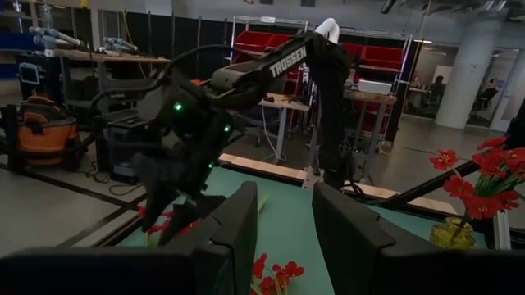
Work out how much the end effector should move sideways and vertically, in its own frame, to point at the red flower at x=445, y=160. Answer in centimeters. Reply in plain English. To line the gripper up with the red flower at x=445, y=160 in its own frame, it should move 24.6 centimeters to the right and 8.5 centimeters down.
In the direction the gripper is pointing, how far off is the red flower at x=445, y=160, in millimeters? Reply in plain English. Measured along the approach axis, the fingertips are short of the red flower at x=445, y=160 by 250 millimeters.
